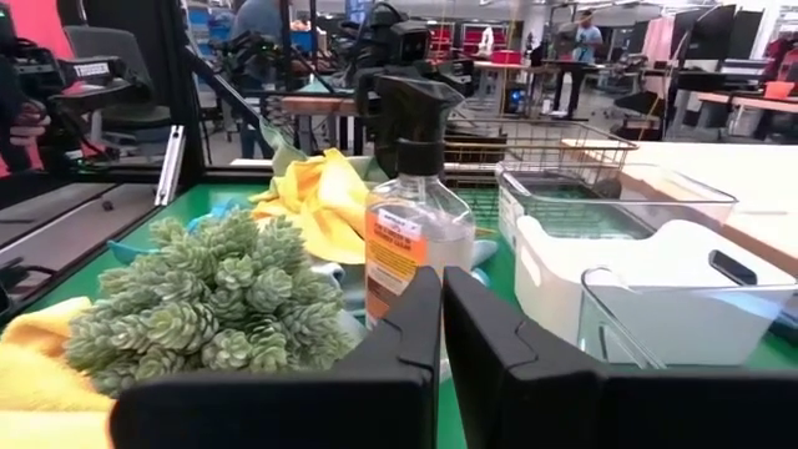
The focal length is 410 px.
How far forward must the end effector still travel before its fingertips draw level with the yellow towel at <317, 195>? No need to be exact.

0.38 m.

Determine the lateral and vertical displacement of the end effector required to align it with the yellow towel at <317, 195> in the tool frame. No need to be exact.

You'd move 0.11 m to the left and 0.09 m down.

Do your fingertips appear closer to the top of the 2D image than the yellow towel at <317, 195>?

No.

